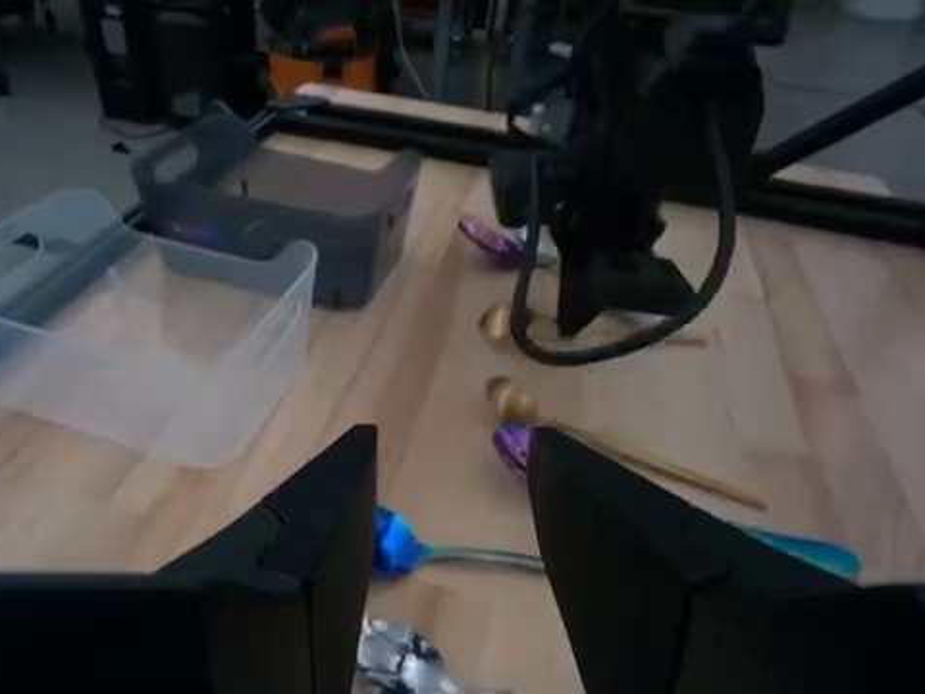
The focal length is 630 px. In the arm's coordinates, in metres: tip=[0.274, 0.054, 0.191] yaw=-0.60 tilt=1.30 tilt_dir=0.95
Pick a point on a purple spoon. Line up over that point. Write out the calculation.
Purple spoon: pixel (513, 446)
Spot straight below the gripper: below the image
Offset right in the image ~ 0.060 m
Offset up in the image ~ 0.173 m
Image right, in the arm's axes = (cos(yaw), sin(yaw)) = (cos(-0.60), sin(-0.60)) = (0.825, -0.565)
Image up, in the arm's axes = (-sin(yaw), cos(yaw)) = (0.565, 0.825)
Move = offset right * image right + offset up * image up = 0.060 * (0.825, -0.565) + 0.173 * (0.565, 0.825) = (0.147, 0.109) m
Goal = tip + move = (0.274, 0.054) + (0.147, 0.109) = (0.421, 0.163) m
Distance to move = sqrt(0.147**2 + 0.109**2) = 0.183 m
Lined up before the move (within 0.02 m)? 0.183 >= 0.02, so no
